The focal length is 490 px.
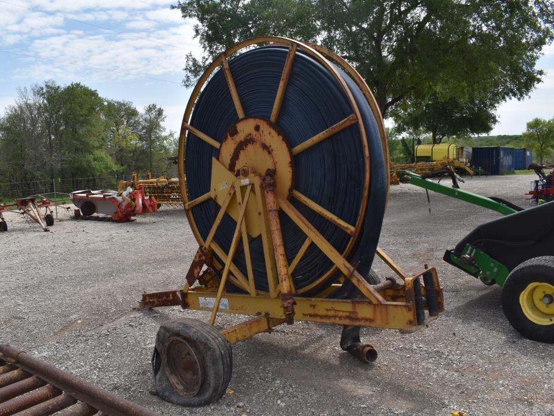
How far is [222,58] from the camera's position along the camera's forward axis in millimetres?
4835

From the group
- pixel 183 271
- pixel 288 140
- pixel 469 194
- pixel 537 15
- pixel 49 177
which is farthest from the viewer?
pixel 49 177

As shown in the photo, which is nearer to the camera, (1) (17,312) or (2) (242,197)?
(2) (242,197)

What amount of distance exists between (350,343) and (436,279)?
1.06 meters

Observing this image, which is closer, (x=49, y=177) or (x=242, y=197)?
(x=242, y=197)

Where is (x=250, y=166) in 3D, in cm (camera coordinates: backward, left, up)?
(-451, 25, 38)

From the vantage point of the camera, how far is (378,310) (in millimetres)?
3643

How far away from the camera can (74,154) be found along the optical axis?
40.6 meters

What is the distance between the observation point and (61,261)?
9.73 metres

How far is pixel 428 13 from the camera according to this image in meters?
18.7

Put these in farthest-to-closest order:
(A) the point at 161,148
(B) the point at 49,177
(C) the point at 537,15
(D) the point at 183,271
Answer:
(A) the point at 161,148, (B) the point at 49,177, (C) the point at 537,15, (D) the point at 183,271

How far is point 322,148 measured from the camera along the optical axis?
164 inches

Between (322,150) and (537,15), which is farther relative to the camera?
(537,15)

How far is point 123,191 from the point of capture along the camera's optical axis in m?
16.9

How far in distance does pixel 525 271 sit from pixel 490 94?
88.3 feet

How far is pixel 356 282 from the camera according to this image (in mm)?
3788

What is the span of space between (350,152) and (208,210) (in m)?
1.88

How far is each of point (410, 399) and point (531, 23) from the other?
63.7 ft

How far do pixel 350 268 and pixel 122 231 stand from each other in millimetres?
11260

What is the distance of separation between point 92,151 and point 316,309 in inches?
1664

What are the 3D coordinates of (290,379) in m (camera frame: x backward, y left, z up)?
(-4.11, -0.11, -1.42)

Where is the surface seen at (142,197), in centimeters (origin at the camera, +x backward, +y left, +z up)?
(-1720, 470, 37)

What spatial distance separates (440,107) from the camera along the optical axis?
42024mm
